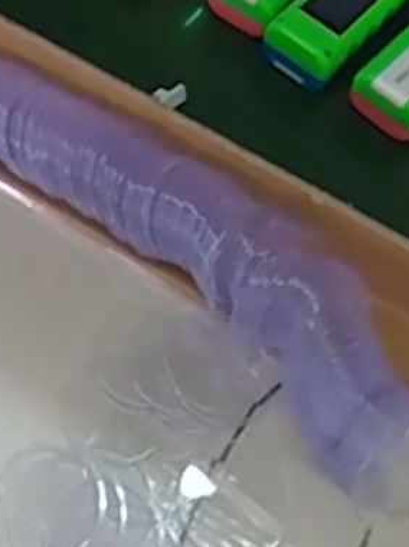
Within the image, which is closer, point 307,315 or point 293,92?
point 307,315

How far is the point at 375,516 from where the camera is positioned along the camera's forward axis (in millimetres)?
364

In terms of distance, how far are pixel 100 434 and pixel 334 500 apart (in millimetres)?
96

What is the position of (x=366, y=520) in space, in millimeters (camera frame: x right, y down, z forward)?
(63, 95, 363)

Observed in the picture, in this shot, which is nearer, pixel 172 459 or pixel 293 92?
pixel 172 459

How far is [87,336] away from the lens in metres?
0.379

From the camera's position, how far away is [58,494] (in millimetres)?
350

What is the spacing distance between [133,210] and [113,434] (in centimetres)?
9.1

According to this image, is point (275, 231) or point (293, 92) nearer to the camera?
point (275, 231)

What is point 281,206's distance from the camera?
371 mm

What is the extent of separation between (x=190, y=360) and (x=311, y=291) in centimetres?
6.1

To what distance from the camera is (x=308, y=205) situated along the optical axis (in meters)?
0.372

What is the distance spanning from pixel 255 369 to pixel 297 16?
191 millimetres

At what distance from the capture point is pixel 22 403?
364 mm

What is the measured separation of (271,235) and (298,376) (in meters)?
0.057

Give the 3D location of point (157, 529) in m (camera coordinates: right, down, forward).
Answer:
(-0.018, 0.096, 0.351)

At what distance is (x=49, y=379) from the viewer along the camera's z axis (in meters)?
0.369

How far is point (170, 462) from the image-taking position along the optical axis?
1.186ft

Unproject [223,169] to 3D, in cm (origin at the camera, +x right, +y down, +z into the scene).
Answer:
(0.8, -4.5, 37.8)

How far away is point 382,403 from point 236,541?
3.01 inches

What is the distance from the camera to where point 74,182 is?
1.240ft
